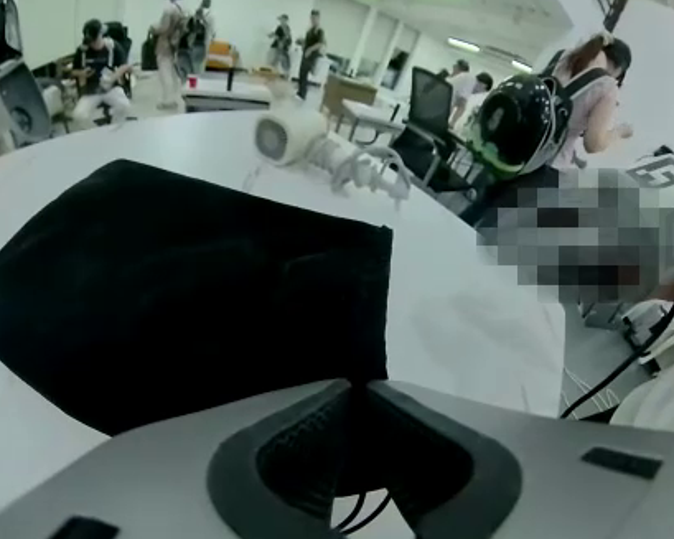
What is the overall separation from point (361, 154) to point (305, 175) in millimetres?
86

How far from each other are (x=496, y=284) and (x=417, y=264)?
130 millimetres

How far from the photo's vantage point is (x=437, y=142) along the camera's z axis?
125.3 centimetres

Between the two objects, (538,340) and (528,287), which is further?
(528,287)

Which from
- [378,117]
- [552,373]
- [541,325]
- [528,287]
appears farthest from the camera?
[378,117]

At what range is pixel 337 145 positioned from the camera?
0.31 meters

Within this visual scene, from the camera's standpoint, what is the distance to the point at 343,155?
0.31m

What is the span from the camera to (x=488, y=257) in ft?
1.13

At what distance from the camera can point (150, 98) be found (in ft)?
9.03

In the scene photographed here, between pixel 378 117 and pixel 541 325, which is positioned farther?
pixel 378 117

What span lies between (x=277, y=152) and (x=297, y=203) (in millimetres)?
91

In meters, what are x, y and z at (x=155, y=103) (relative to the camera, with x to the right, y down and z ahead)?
(-2.589, -2.288, 2.687)

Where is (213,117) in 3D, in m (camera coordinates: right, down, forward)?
(-0.232, -0.276, 0.394)

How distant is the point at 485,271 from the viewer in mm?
318

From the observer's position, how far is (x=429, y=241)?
1.058 feet

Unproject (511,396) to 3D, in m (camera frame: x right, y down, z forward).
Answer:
(0.165, 0.125, 0.194)

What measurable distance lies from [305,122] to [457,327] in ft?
1.02

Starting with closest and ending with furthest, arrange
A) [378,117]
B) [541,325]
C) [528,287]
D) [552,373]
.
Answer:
1. [552,373]
2. [541,325]
3. [528,287]
4. [378,117]

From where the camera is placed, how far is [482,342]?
0.755 feet

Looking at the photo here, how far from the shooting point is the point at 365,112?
6.272ft

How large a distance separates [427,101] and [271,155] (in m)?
1.55

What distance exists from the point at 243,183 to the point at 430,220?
0.894ft
